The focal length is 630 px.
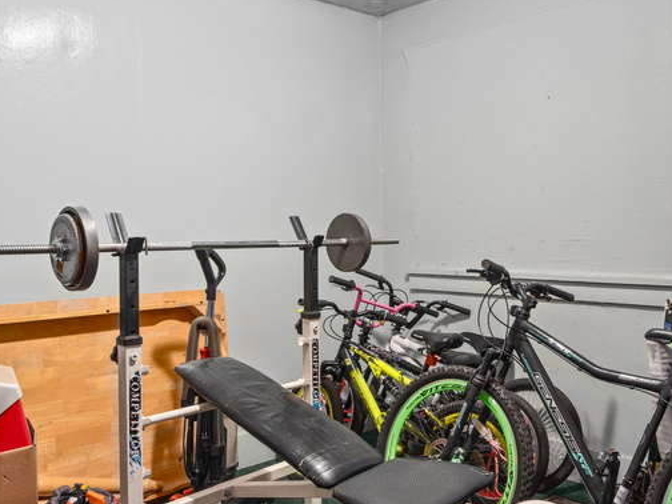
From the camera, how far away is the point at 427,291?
387 centimetres

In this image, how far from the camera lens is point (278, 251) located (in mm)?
3662

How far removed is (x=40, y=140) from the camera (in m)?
3.05

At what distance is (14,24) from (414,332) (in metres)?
2.15

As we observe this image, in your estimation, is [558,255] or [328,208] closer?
[558,255]

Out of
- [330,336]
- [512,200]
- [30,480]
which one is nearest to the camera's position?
[30,480]

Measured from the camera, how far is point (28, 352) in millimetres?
2873

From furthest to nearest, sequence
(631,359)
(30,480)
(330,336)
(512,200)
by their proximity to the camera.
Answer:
(330,336), (512,200), (631,359), (30,480)

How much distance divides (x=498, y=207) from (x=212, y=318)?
5.28 feet

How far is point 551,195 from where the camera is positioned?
123 inches

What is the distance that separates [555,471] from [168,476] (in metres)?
1.76

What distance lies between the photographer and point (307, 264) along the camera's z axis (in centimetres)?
238

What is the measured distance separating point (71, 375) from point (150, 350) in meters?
0.32

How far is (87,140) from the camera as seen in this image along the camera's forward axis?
124 inches

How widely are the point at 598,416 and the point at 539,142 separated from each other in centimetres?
142

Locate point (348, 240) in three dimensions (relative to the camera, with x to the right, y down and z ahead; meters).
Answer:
(0.06, -0.04, 2.39)

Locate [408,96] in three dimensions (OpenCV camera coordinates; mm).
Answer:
(471, -967, 3921)

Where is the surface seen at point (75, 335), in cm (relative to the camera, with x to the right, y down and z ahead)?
(-109, 36, 299)

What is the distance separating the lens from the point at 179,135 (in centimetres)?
338

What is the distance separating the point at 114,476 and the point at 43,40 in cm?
192

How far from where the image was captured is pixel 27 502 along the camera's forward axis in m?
2.27

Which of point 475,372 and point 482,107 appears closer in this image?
point 475,372

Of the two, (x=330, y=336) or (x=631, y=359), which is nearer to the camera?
(x=631, y=359)
